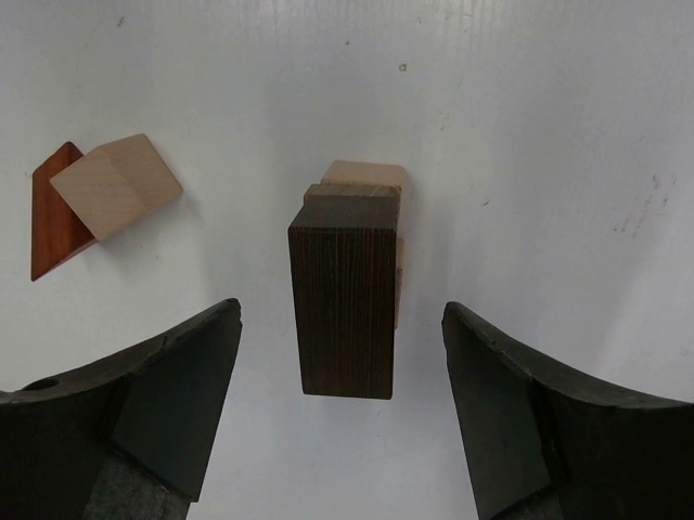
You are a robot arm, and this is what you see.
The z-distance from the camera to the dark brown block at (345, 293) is 5 in.
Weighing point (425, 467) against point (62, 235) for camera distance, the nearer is point (62, 235).
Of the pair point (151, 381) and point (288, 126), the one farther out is point (288, 126).
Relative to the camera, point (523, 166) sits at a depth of 7 in.
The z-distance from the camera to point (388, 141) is 7 in.
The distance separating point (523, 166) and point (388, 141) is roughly 2 in.
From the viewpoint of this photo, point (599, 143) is 6 in away.
